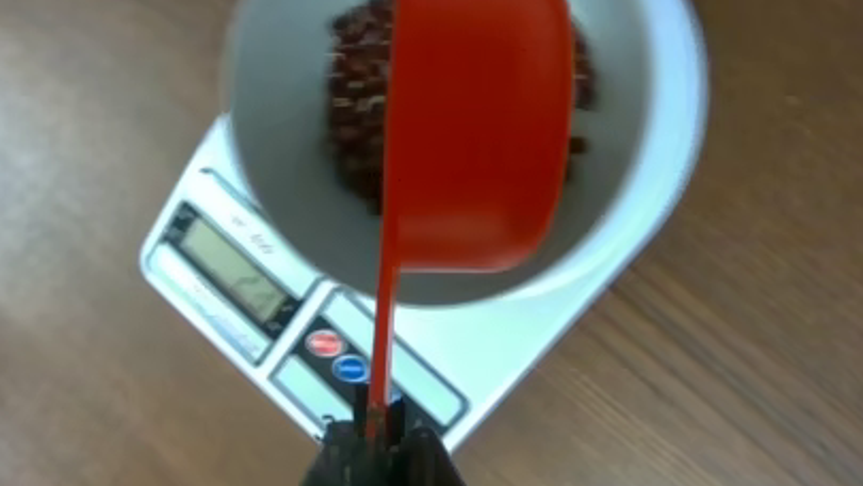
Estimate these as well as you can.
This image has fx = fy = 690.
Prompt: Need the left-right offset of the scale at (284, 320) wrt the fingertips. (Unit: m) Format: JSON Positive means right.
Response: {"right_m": -0.046}

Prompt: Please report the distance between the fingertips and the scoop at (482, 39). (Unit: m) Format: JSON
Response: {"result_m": 0.060}

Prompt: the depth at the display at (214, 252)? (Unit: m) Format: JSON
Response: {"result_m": 0.287}

